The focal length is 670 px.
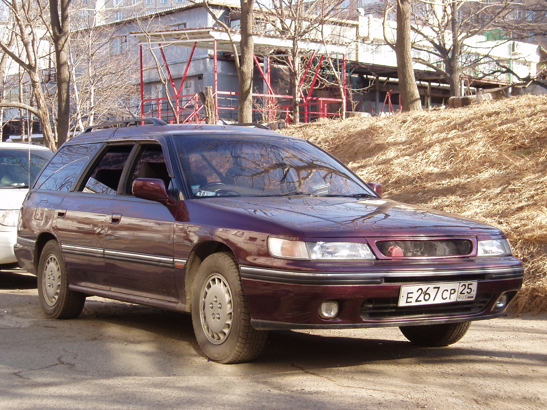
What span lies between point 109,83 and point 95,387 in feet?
107

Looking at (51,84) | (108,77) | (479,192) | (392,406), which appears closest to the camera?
(392,406)

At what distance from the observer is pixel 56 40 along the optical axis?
15.7 metres

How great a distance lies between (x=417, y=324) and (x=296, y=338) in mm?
1502

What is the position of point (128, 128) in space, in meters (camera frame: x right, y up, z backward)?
(-1.33, 0.70, -6.17)

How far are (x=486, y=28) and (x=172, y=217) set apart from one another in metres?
26.1

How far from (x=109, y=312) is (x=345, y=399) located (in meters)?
3.78

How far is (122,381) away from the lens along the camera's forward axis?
4.20 m

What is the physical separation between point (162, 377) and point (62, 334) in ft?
5.97

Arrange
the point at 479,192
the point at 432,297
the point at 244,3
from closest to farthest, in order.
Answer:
1. the point at 432,297
2. the point at 479,192
3. the point at 244,3

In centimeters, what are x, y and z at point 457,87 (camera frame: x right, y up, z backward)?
(805, 514, -2936)

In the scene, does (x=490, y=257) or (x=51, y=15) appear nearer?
(x=490, y=257)

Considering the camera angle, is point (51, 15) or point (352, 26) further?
point (352, 26)

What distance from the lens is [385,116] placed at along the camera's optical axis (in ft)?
49.9

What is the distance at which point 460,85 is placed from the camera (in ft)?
109

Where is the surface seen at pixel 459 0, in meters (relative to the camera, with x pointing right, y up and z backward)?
(5.82, 6.41, -21.00)

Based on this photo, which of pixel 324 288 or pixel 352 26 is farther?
pixel 352 26

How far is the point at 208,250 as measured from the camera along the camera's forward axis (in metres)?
4.73

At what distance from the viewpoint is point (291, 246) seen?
4059 mm

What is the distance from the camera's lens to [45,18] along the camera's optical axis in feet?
82.6

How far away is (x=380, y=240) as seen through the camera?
13.6ft

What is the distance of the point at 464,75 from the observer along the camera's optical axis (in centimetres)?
3503

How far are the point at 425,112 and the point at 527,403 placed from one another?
10.9 meters
